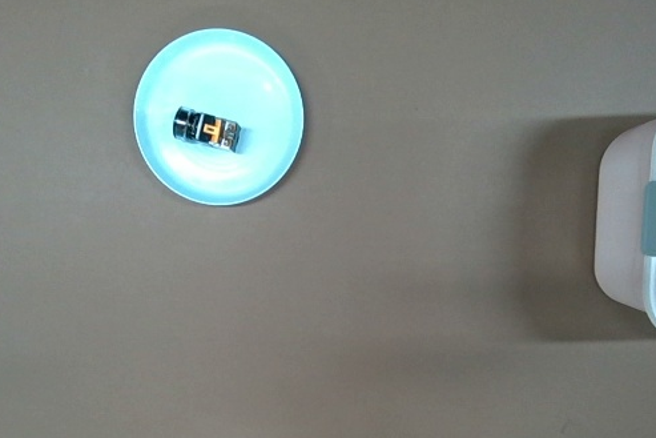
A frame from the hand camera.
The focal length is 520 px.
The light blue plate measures 185 millimetres across.
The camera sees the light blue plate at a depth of 565 millimetres.
